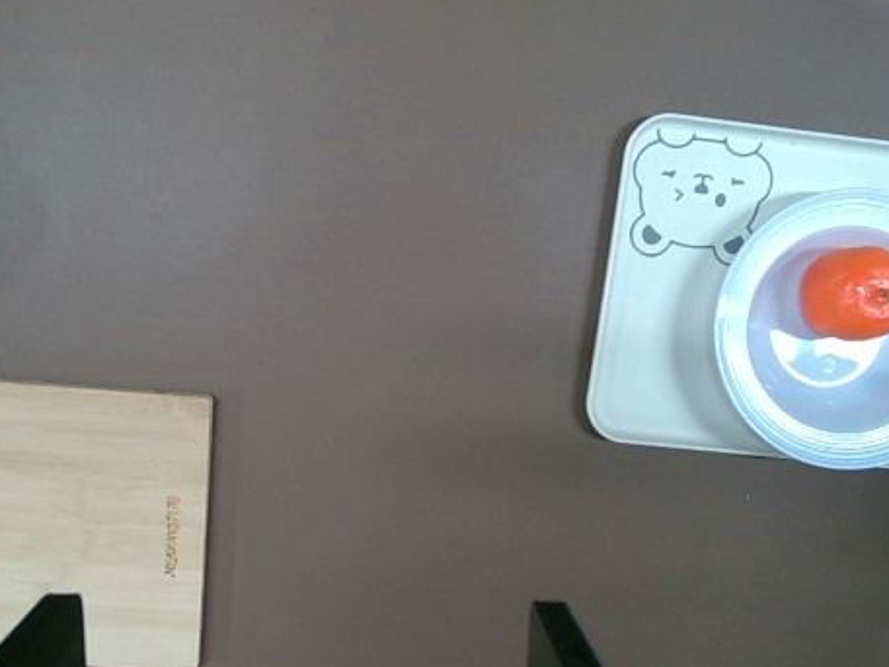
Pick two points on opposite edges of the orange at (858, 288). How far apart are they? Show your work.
Real size: about 7.2 cm
Endpoints: (858, 246), (858, 340)
Size in the image = 340 - 246 = 94 px
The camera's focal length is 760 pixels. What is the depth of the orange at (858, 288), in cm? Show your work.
Distance = focal length * real size / size in the image = 760 * 7.2 / 94 = 58.2 cm
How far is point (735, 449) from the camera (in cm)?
63.6
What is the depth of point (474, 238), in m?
0.608
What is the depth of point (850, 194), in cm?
60.4
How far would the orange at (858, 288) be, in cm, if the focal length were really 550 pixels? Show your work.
Distance = focal length * real size / size in the image = 550 * 7.2 / 94 = 42.1 cm
